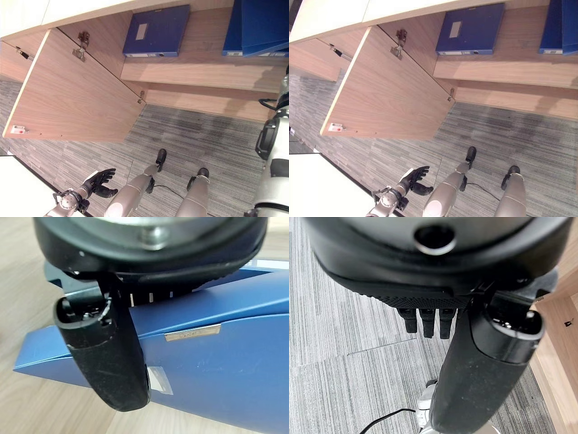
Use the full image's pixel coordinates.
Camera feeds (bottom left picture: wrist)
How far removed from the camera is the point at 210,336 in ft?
0.26

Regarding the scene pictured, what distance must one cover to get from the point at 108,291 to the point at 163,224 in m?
0.03

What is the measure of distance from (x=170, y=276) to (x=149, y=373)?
0.08 meters

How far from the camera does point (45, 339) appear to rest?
0.12 metres

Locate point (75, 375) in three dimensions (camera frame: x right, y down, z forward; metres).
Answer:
(-0.067, 0.044, 0.132)

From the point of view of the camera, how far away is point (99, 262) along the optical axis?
5.2cm

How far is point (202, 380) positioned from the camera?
124 millimetres

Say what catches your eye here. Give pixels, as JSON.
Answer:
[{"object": "blue folder", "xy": [216, 361]}]

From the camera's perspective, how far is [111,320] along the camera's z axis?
0.06 m

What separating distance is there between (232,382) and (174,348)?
0.222 feet

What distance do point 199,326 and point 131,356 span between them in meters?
0.04

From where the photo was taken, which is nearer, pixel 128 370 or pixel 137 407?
pixel 128 370

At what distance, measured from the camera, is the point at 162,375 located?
12.6cm

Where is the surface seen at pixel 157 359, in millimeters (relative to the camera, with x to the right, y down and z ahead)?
(10, 23, 108)

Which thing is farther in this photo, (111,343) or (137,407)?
(137,407)

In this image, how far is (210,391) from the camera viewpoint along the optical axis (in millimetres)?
135

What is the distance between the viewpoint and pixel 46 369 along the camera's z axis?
126 millimetres

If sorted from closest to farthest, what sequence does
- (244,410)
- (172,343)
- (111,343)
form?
(111,343) < (172,343) < (244,410)
